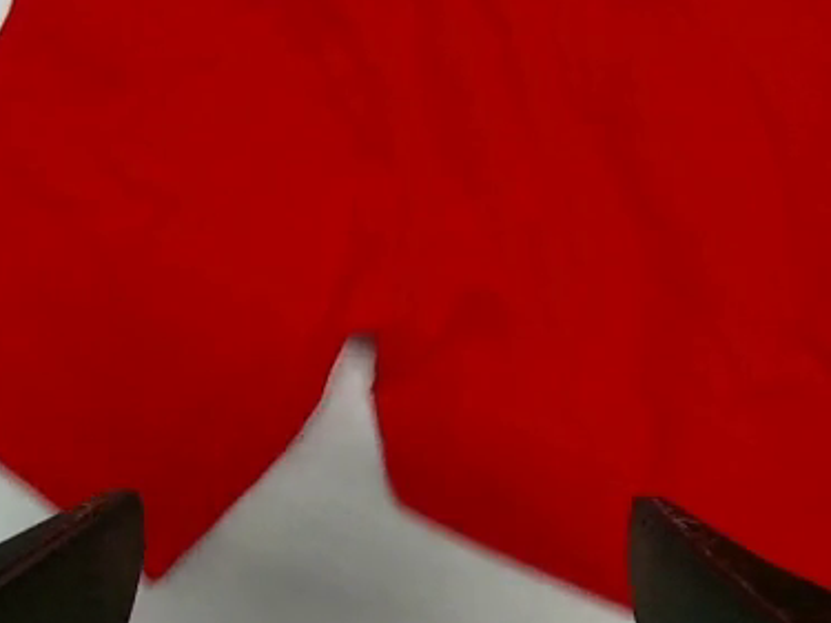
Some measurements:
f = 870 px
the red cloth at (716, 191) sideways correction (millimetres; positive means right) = +107
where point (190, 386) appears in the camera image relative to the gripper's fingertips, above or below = above
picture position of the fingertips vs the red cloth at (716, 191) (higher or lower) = lower
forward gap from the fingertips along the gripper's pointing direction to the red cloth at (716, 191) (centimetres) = 16.2
